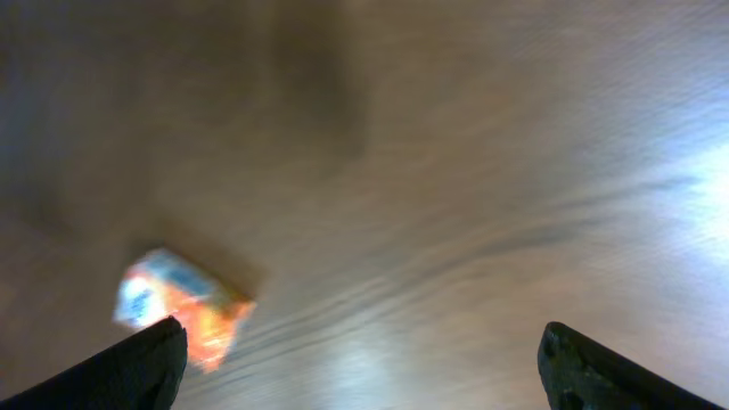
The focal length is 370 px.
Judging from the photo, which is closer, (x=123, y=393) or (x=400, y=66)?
(x=123, y=393)

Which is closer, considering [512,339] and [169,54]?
[169,54]

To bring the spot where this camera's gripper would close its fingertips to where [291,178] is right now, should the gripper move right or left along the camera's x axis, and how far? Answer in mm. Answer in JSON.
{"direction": "left", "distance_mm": 37}

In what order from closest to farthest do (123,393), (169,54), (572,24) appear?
(123,393)
(572,24)
(169,54)

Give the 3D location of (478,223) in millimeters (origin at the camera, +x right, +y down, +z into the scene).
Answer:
(57, 9, 178)

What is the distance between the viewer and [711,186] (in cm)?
14.5

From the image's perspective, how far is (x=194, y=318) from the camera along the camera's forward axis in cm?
25.7

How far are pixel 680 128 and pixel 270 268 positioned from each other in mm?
210

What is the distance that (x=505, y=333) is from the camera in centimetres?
20.4

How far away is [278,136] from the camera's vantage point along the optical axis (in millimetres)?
186

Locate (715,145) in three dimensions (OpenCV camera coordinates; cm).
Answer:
(13.4, -2.2, 13.8)

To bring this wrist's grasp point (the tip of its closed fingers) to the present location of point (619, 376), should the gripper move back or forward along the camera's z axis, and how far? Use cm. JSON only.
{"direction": "back", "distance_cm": 2.8}

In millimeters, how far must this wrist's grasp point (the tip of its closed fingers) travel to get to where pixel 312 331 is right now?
161

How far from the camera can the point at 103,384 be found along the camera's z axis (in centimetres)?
6.5

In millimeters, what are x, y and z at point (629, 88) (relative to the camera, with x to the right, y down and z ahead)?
(101, -44, 138)

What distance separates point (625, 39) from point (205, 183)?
0.207m

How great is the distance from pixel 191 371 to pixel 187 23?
269 mm

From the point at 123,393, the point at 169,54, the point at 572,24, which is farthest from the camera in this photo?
the point at 169,54

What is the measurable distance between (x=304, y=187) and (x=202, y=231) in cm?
8.2

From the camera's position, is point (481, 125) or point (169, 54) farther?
point (169, 54)

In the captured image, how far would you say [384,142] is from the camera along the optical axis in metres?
0.173

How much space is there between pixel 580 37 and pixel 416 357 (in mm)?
189

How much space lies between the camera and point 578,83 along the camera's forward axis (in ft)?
0.464

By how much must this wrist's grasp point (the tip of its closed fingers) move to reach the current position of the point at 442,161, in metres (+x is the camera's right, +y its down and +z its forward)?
(0.037, -0.055, 0.074)

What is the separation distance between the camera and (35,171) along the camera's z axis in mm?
246

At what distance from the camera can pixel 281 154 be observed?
0.623 ft

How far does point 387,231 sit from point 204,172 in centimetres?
10.9
